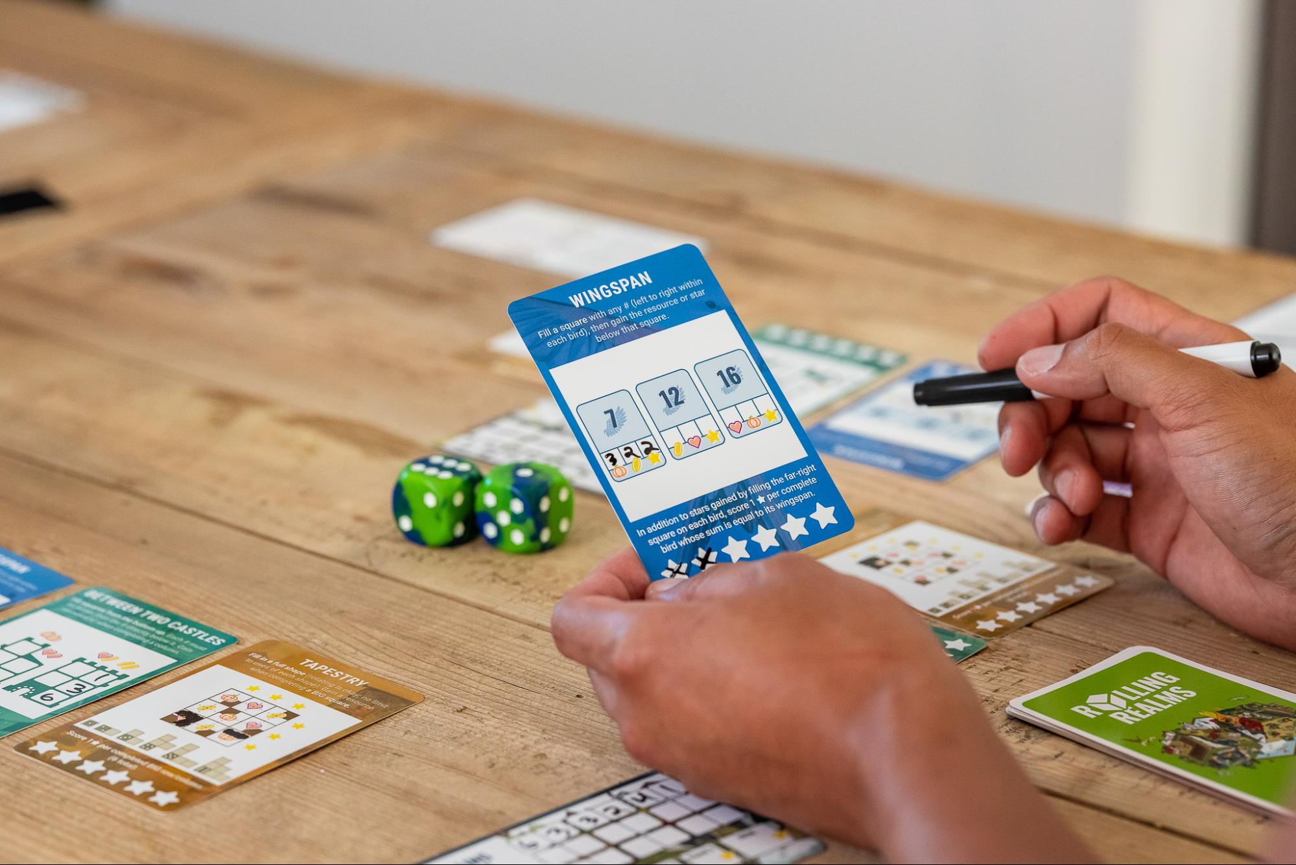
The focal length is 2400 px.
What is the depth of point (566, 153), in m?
1.143
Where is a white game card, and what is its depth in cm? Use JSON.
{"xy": [556, 237], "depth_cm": 101.5}
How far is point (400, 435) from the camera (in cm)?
83.5
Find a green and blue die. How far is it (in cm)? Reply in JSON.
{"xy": [525, 507], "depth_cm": 73.9}
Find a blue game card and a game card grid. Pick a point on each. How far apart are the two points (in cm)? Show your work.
Blue game card: at (679, 416), depth ≈ 65.8 cm
Game card grid: at (220, 726), depth ≈ 65.5 cm
Gap across the image ≈ 15.1 cm
Depth gap = 65.8 − 65.5 = 0.3 cm
Straight-line distance = √(gap across the image² + depth gap²) = √(15.1² + 0.3²) = 15.1 cm
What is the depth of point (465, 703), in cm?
66.6
